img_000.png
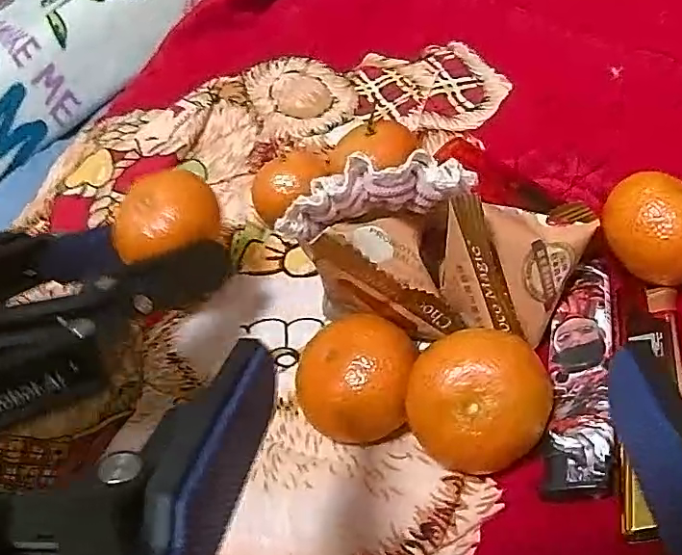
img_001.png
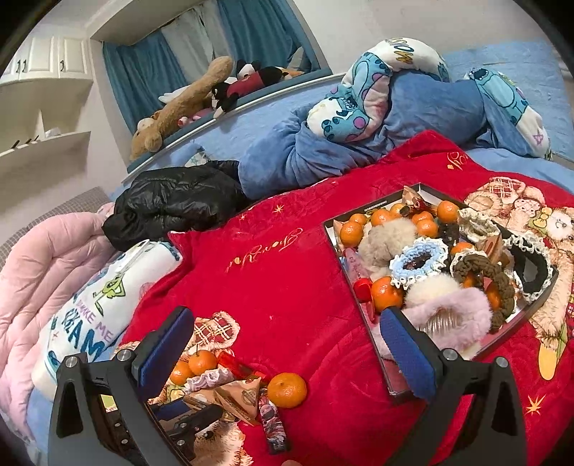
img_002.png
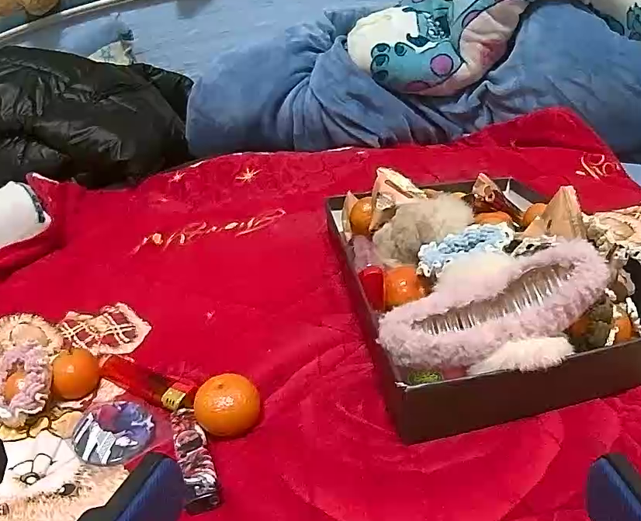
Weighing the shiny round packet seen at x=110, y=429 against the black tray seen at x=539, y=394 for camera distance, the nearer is the black tray.
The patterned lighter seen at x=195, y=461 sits 0.23 m from the camera.
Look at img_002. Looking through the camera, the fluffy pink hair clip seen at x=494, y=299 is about 0.24 m away.
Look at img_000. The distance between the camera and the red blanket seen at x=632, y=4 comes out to 0.27 m.
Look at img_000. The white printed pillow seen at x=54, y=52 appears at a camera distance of 0.43 m.
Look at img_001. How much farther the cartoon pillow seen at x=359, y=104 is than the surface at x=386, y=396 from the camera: 0.44 m.
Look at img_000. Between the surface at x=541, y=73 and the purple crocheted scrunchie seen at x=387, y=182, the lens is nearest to the purple crocheted scrunchie seen at x=387, y=182.
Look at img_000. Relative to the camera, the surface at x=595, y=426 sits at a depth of 0.14 m.
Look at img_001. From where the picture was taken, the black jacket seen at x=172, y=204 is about 0.71 m away.
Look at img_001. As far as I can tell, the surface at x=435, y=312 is 0.13 m from the camera.
